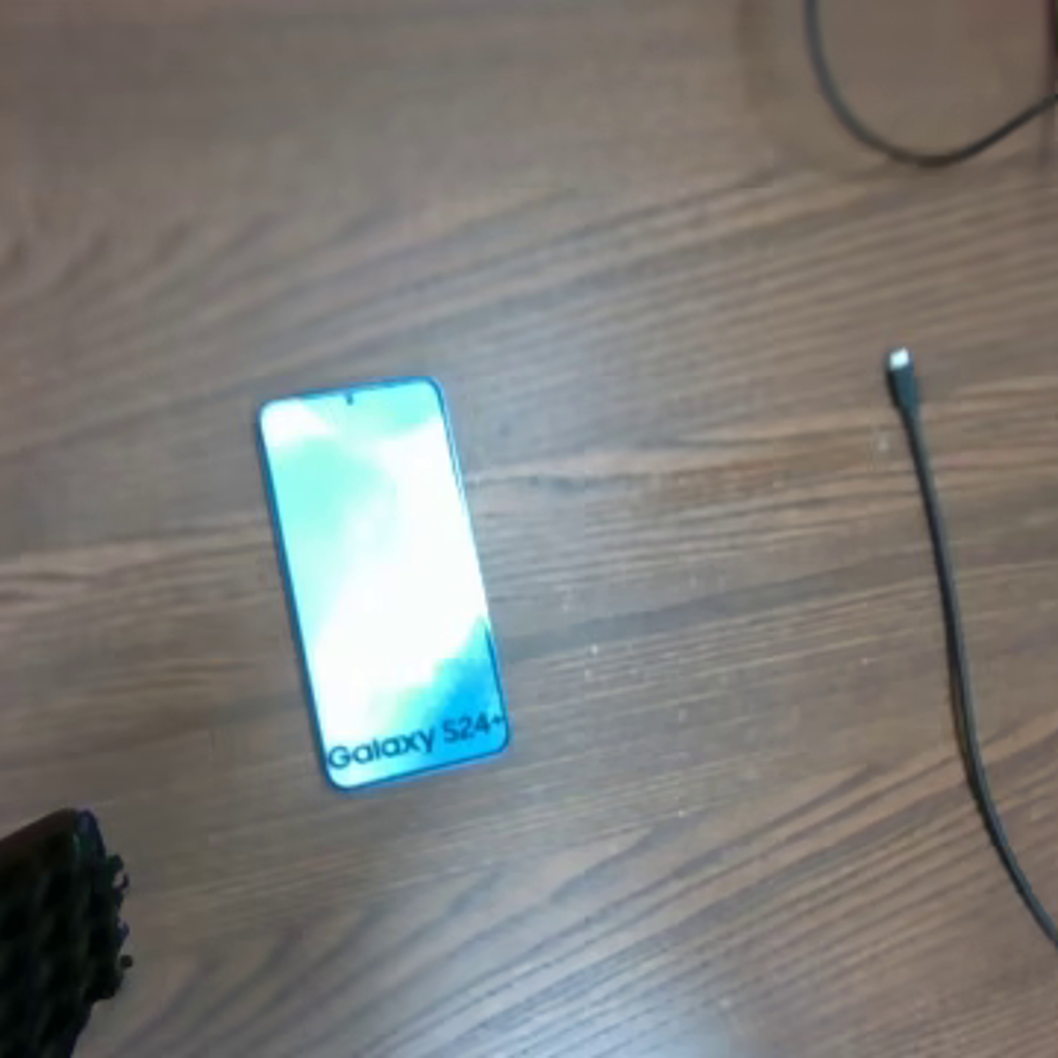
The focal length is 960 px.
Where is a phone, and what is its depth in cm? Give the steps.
Position in the image: (392, 627)
Edge pixels: (346, 389), (420, 770)
Apparent span = sqrt((420 - 346)^2 + (770 - 389)^2) = 388 px
Physical span: about 15.5 cm
Depth = focal length * physical span / apparent span = 960 * 15.5 / 388 = 38.4 cm
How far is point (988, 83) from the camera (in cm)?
48.8
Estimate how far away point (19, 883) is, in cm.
7.5
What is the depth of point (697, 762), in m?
0.416
